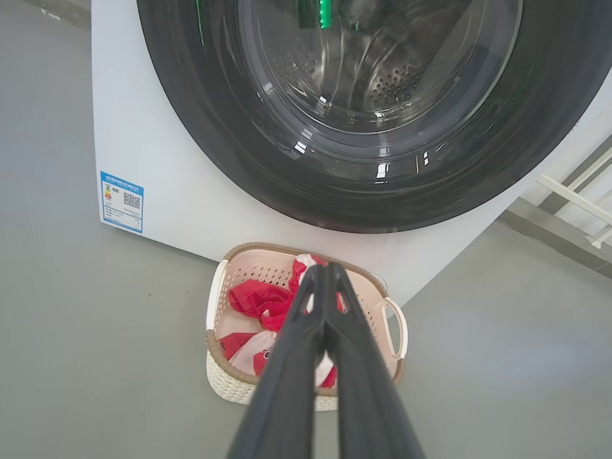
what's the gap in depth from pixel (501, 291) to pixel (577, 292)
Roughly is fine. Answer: 9 inches.
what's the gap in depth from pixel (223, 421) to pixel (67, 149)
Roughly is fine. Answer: 11 inches.
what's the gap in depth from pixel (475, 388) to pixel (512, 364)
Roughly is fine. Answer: 4 inches.
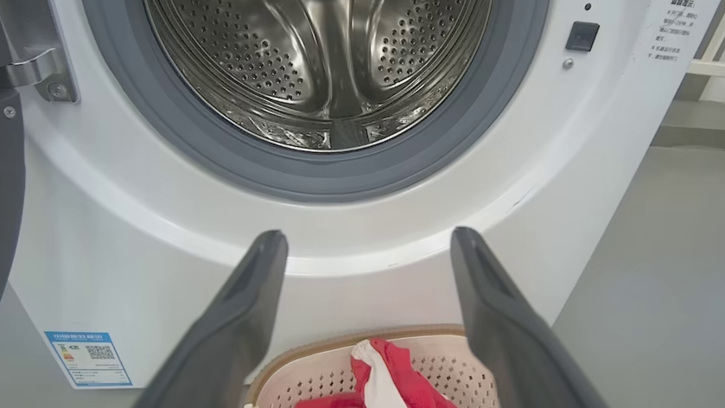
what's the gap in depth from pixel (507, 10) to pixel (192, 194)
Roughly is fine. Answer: 3 inches.
